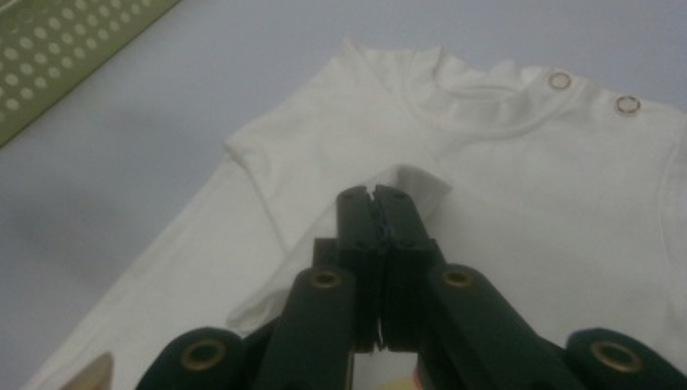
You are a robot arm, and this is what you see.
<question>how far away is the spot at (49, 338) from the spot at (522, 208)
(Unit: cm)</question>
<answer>27.8 cm</answer>
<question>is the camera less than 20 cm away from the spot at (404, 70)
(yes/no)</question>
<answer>no</answer>
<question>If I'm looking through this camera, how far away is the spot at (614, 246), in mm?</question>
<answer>184 mm</answer>
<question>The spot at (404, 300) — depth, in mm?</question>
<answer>79 mm</answer>
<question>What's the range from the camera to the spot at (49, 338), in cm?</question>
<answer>21.6 cm</answer>
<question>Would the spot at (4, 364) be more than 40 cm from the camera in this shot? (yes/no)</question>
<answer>no</answer>
